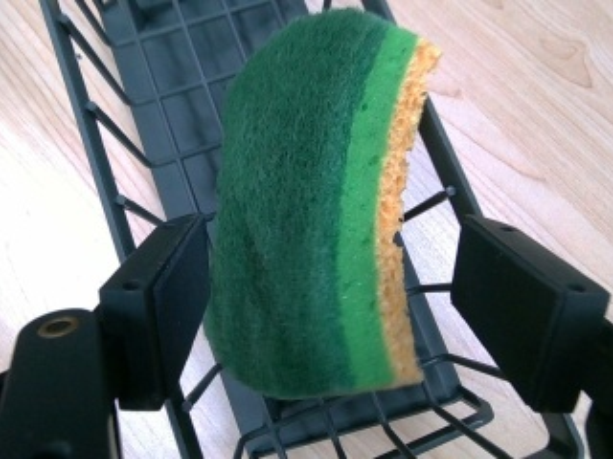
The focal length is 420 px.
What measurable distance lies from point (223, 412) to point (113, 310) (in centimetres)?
14.6

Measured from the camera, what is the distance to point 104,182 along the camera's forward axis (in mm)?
105

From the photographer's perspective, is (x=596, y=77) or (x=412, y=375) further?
(x=596, y=77)

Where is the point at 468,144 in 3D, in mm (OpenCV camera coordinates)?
(86, -45, 223)

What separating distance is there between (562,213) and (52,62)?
0.278 m

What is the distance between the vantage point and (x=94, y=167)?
0.105 meters

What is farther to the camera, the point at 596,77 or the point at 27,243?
the point at 596,77

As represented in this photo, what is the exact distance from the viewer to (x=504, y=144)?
224 millimetres

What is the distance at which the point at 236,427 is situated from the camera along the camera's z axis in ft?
0.633

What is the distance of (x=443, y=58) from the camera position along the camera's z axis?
22.9 cm

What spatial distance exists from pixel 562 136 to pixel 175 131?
204 millimetres

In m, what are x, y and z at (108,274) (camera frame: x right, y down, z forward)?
(-0.095, 0.022, 0.198)

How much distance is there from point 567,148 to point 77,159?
257mm

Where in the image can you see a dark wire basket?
(152,87)

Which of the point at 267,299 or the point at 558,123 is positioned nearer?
the point at 267,299

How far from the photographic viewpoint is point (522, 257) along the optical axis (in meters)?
0.078

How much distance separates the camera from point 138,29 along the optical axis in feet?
0.652

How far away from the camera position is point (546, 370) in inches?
2.78
